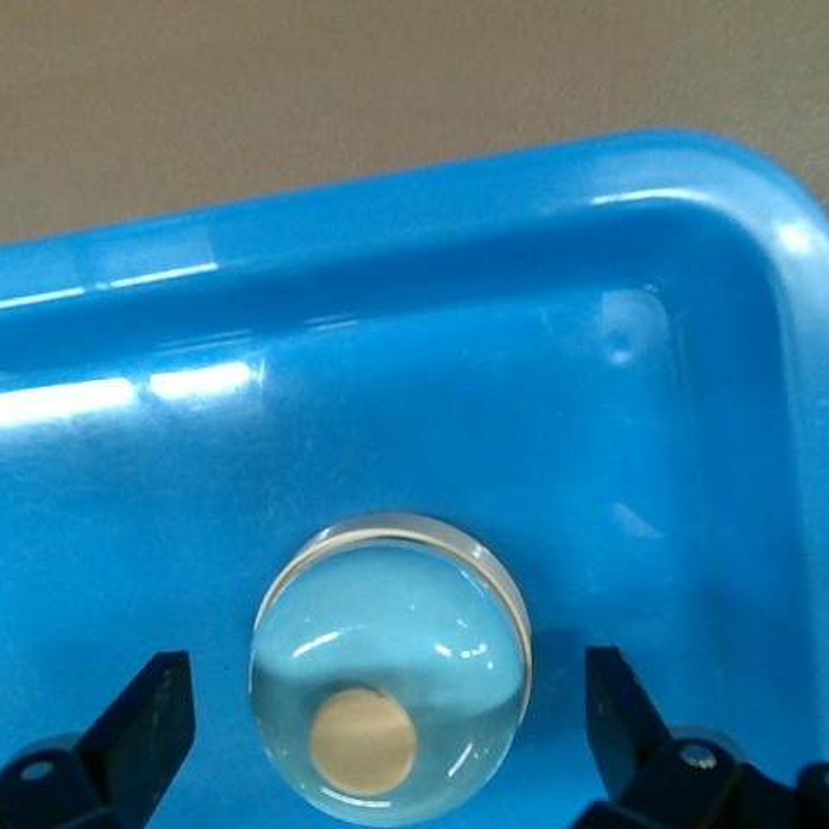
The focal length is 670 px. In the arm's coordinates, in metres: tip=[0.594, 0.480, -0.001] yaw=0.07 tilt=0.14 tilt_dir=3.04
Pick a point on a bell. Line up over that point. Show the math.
Bell: at (391, 670)
Spot straight below the gripper: (388, 660)
Offset right in the image ≈ 0.008 m
Offset up in the image ≈ 0.016 m
Image right, in the arm's axes = (cos(yaw), sin(yaw)) = (cos(0.07), sin(0.07)) = (0.998, 0.070)
Image up, in the arm's axes = (-sin(yaw), cos(yaw)) = (-0.070, 0.998)
Move = offset right * image right + offset up * image up = 0.008 * (0.998, 0.070) + 0.016 * (-0.070, 0.998) = (0.007, 0.017) m
Target = tip + move = (0.594, 0.480) + (0.007, 0.017) = (0.601, 0.497) m
Length of the move = sqrt(0.007^2 + 0.017^2) = 0.018 m
Lined up to begin with (within 0.02 m)? 0.018 < 0.02, so yes
